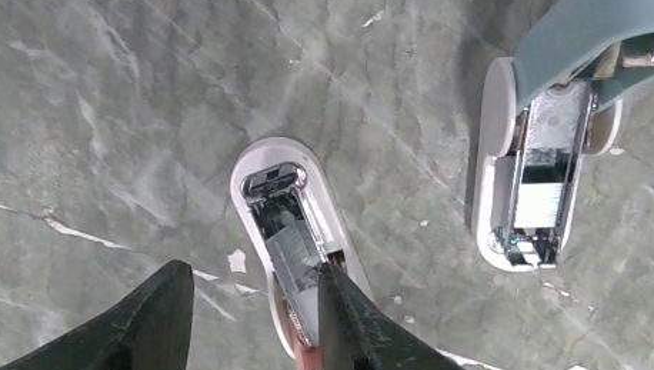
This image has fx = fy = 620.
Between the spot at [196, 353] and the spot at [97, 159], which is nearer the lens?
The spot at [97, 159]
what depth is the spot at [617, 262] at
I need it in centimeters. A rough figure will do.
20 cm
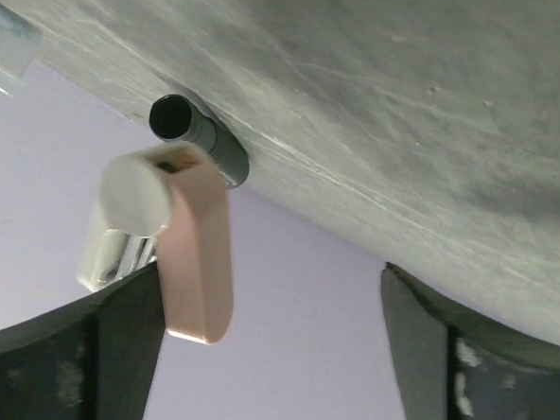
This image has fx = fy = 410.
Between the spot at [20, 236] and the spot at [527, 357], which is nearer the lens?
The spot at [527, 357]
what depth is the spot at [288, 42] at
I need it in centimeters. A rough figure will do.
9 cm
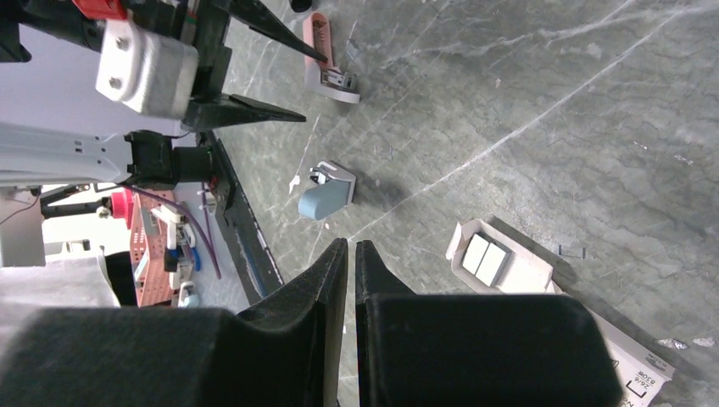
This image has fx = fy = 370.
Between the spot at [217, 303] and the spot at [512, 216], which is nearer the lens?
The spot at [512, 216]
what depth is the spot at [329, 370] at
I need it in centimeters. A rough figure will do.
9 cm
